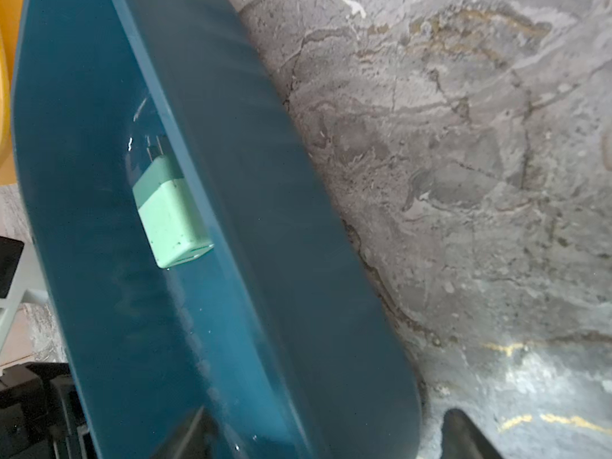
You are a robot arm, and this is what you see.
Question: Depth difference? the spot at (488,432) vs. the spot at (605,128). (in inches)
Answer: Around 1.4 in

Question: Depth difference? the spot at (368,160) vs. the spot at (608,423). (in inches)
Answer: Around 1.5 in

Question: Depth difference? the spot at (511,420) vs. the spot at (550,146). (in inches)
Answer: Around 0.8 in

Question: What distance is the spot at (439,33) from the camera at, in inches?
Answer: Around 4.6 in

